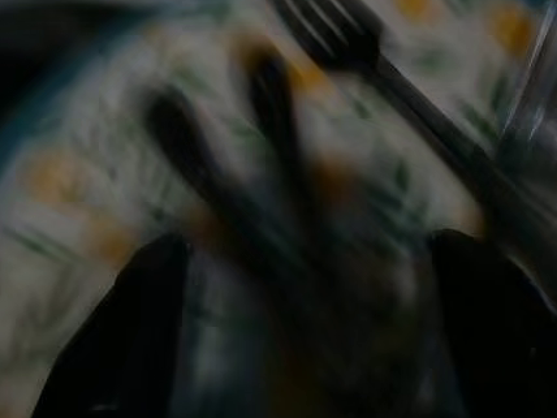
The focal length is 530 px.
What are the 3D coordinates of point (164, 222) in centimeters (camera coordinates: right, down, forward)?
(-2.7, 0.3, 12.4)

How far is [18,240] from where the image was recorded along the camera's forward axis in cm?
13.6

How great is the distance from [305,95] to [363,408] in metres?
0.073

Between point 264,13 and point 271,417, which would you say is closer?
point 271,417

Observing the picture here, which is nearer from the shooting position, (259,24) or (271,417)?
(271,417)

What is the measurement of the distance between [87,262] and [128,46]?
0.207 feet

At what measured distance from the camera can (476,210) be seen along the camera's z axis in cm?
11.3

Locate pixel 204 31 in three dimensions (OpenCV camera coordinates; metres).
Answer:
(-0.020, -0.049, 0.144)

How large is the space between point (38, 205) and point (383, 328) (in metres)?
0.094

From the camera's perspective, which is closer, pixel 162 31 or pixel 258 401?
pixel 258 401

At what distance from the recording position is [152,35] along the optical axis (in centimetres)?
14.5

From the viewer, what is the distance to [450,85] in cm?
12.6

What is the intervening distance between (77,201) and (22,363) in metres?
0.039

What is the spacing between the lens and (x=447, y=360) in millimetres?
97

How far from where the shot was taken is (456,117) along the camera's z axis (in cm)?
12.2

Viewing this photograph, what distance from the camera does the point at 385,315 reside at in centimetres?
10.4

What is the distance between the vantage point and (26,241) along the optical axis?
135mm

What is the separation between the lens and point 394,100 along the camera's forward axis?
12.7 cm

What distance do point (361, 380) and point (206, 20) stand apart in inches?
4.03

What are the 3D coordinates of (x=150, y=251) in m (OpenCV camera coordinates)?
(-0.021, 0.007, 0.089)

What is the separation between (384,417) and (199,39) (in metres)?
0.104
